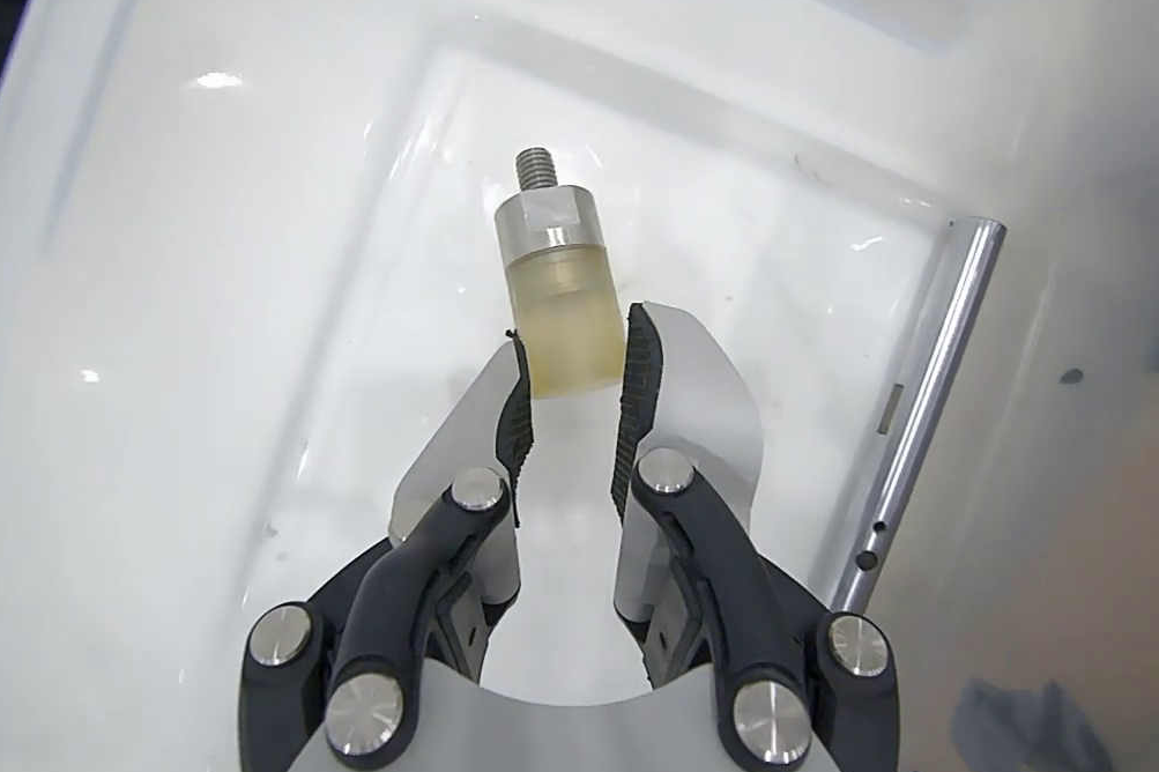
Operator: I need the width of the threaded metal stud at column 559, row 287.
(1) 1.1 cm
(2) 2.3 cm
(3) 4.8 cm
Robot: (2)
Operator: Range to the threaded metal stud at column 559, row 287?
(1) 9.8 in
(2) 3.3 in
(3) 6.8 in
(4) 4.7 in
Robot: (4)
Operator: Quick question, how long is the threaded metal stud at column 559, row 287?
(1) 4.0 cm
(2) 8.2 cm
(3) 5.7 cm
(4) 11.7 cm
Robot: (3)
